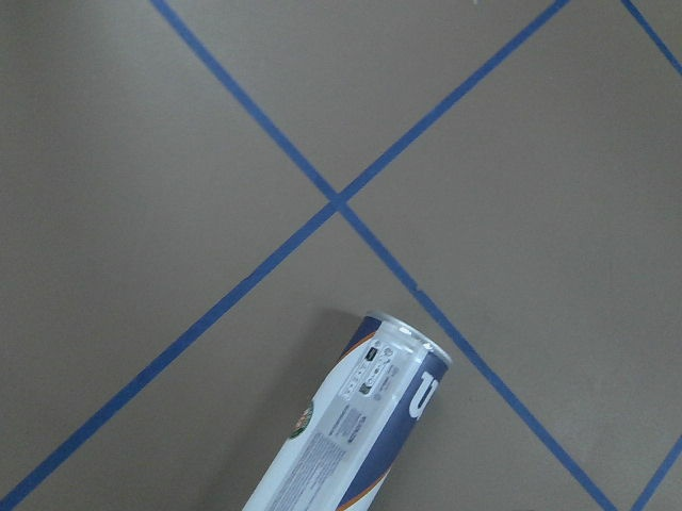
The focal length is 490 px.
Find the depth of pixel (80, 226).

Maybe 37.4 cm.

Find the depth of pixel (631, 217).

Maybe 49.7 cm.

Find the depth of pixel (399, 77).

Maybe 45.4 cm.

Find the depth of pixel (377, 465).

Maybe 33.5 cm.

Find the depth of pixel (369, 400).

Maybe 33.8 cm.

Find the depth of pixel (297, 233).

Maybe 41.4 cm.

